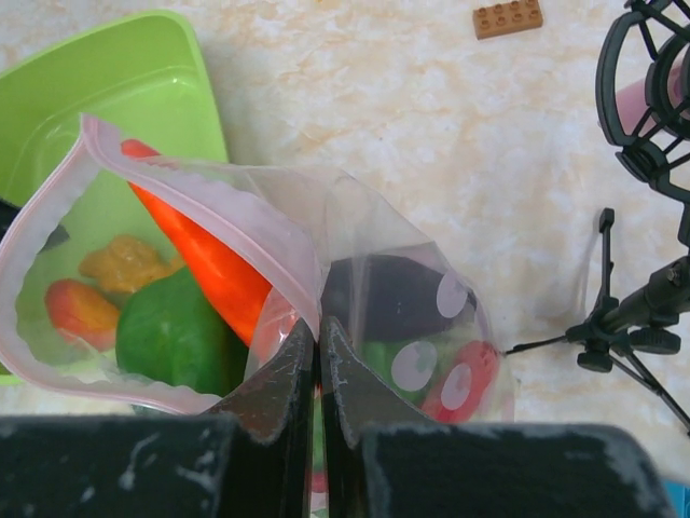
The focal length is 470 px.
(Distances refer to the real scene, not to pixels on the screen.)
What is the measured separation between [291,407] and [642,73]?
1.663ft

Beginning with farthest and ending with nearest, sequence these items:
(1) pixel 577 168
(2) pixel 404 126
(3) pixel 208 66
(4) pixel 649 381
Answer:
1. (3) pixel 208 66
2. (2) pixel 404 126
3. (1) pixel 577 168
4. (4) pixel 649 381

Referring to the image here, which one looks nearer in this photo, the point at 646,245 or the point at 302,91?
the point at 646,245

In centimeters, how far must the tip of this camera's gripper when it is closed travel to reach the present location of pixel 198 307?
10.4

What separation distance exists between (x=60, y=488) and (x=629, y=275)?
1.454 ft

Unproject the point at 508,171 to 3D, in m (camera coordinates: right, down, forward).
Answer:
(0.152, -0.082, 0.440)

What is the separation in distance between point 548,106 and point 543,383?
0.26 m

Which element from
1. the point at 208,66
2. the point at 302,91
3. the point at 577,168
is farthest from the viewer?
the point at 208,66

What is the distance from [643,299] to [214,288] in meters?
0.21

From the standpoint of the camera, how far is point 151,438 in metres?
0.03

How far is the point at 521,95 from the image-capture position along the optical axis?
18.17 inches

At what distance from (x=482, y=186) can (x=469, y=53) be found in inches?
6.01

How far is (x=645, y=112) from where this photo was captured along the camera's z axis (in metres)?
0.20

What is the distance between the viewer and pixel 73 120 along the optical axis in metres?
0.55

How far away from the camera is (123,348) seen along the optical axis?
223 mm

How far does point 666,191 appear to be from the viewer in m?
0.20

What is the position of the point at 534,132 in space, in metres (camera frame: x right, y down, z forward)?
(0.179, -0.120, 0.447)

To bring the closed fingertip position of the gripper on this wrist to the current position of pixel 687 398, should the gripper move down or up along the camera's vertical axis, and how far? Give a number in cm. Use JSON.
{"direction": "down", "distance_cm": 8.5}

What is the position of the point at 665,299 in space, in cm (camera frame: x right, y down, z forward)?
(15.0, 1.9, 22.1)

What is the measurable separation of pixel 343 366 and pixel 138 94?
556 mm

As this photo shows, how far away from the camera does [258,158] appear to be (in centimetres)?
49.6

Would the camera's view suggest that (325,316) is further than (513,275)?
No

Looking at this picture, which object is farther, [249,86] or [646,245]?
[249,86]

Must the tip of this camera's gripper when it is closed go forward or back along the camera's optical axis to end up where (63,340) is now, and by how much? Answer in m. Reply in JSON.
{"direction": "forward", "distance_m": 0.059}

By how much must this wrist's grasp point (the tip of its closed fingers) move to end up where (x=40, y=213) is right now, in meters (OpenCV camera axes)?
(-0.120, -0.041, 0.043)

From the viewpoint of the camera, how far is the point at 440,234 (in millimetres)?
434

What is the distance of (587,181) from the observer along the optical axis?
1.387 ft
